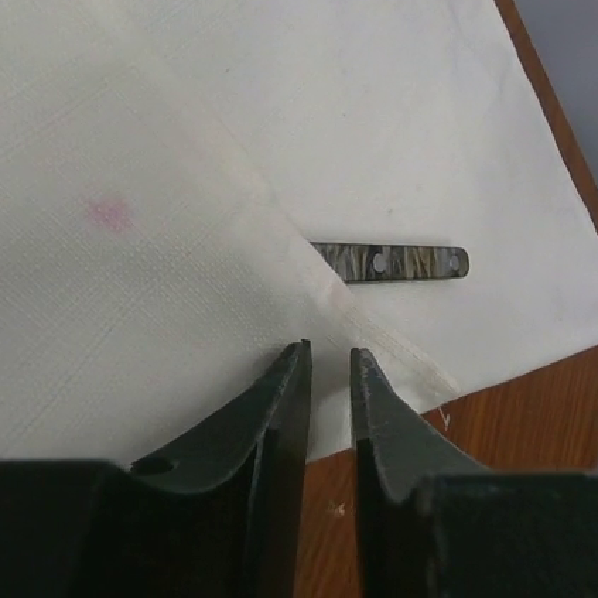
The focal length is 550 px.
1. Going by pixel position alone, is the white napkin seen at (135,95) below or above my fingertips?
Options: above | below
above
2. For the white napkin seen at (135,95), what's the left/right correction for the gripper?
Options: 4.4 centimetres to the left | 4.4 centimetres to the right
4.4 centimetres to the left
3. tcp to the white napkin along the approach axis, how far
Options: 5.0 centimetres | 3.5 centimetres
3.5 centimetres
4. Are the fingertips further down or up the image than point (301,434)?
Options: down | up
up
